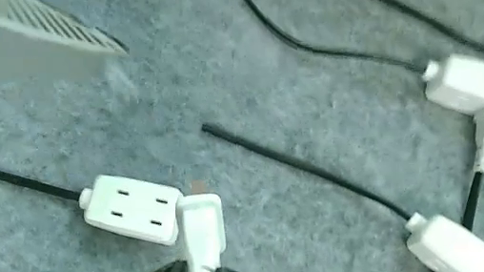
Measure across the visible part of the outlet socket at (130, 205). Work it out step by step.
True size ≈ 3.0 cm
Edges: (124, 234), (136, 179)
Size in the image = sqrt((136 - 124)^2 + (234 - 179)^2) = 56 px
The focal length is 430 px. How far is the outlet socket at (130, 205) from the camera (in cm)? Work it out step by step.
Depth = focal length * true size / size in the image = 430 * 3.0 / 56 = 23.0 cm
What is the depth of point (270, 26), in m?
0.273
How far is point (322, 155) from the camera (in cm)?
25.6
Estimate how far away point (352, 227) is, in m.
0.246
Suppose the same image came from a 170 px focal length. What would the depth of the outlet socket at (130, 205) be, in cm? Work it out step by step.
Depth = focal length * true size / size in the image = 170 * 3.0 / 56 = 9.1 cm
